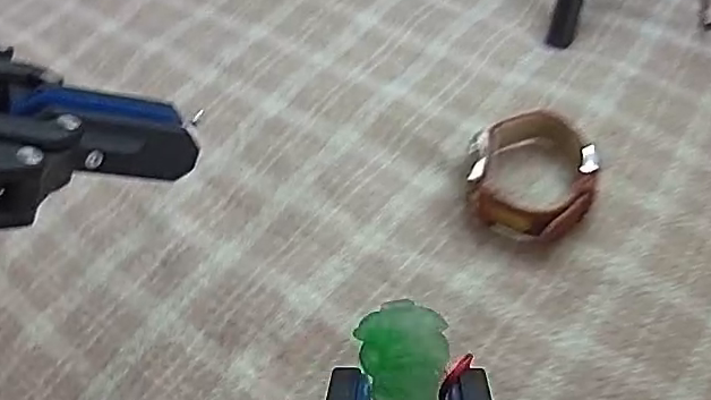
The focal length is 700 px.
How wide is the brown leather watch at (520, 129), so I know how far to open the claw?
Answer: About 0.054 m.
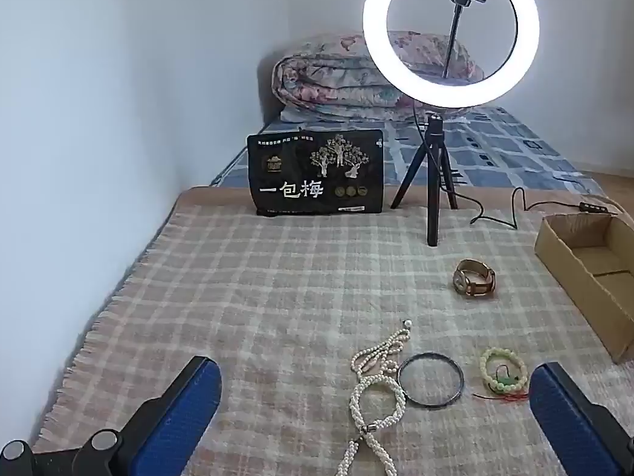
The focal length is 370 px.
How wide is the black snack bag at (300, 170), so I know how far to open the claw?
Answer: About 0.145 m.
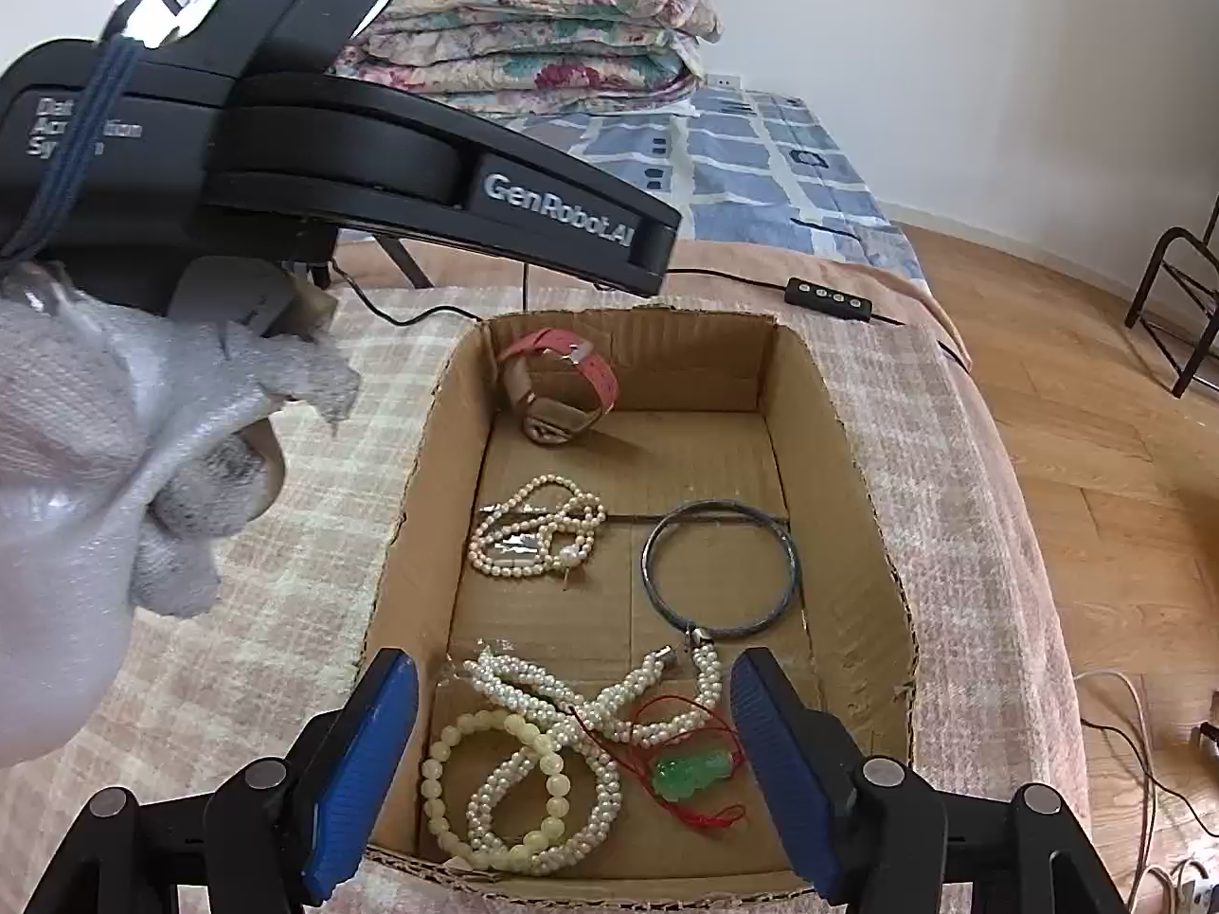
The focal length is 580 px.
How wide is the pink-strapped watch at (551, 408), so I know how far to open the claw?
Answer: About 0.057 m.
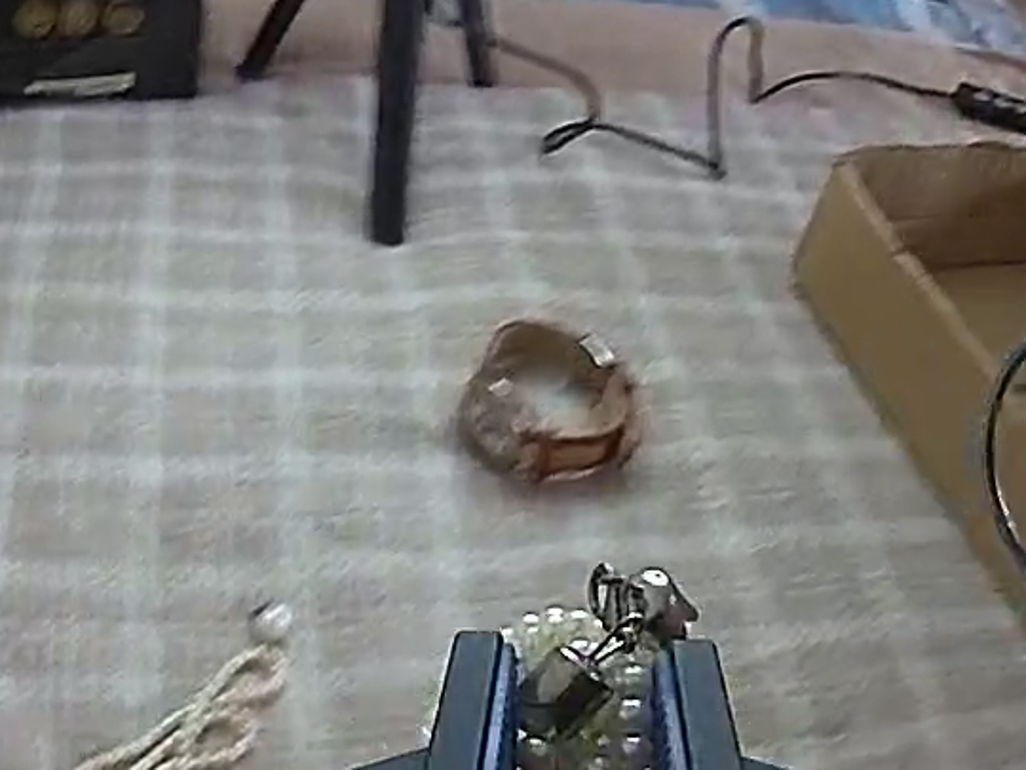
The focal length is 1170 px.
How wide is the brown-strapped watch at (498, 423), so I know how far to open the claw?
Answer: About 0.058 m.
